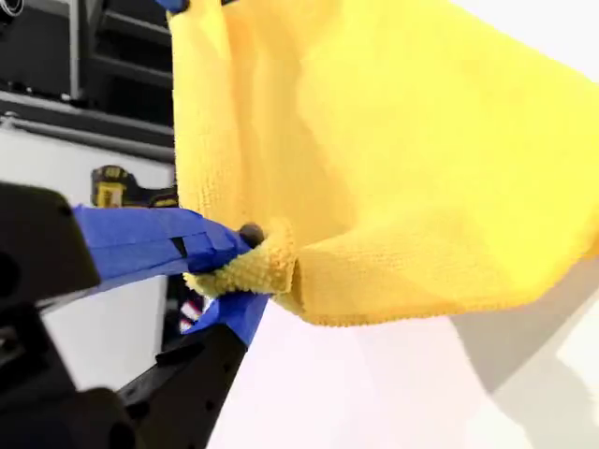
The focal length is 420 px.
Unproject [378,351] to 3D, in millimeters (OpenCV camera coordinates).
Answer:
(49, 83, 276)

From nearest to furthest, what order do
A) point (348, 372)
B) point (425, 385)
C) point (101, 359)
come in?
point (425, 385) < point (348, 372) < point (101, 359)

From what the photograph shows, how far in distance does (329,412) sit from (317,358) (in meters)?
0.04

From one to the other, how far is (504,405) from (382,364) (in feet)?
0.31

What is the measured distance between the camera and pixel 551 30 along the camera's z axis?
0.614ft

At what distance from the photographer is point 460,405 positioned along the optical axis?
0.677 ft

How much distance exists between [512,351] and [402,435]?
9.3 cm

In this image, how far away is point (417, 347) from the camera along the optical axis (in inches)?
9.52

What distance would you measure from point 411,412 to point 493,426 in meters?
0.06

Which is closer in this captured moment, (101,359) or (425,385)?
(425,385)

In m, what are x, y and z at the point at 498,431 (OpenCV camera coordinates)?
(0.085, 0.090, 0.184)

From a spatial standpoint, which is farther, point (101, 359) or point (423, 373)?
point (101, 359)

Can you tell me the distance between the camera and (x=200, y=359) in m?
0.09

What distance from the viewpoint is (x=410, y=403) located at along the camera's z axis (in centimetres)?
24.0

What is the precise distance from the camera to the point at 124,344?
889mm

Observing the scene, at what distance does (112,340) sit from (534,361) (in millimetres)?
880

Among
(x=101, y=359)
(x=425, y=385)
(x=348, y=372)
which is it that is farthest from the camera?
(x=101, y=359)

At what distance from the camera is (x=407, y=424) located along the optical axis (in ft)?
0.79

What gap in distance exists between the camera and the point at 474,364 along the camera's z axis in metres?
0.20

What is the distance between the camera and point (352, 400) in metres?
0.29

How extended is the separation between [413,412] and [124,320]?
0.80m

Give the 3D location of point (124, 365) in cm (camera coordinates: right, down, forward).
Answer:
(-37.0, 29.2, 88.0)

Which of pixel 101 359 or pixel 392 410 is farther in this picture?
pixel 101 359
